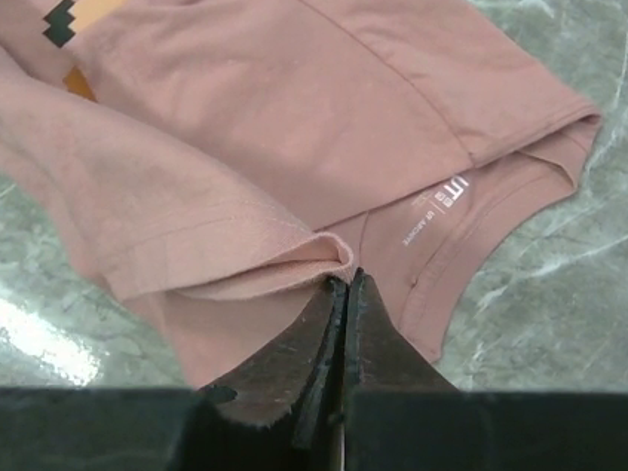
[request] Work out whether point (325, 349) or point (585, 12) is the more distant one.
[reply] My answer is point (585, 12).
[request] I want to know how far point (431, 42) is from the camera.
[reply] Around 35.5 centimetres.
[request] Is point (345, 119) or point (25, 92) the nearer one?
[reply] Point (25, 92) is nearer.
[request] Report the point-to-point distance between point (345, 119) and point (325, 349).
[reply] About 27.0 centimetres, straight-line.
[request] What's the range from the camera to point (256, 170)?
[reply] Its depth is about 34.6 centimetres.
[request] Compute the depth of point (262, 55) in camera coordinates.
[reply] 35.4 centimetres or so.
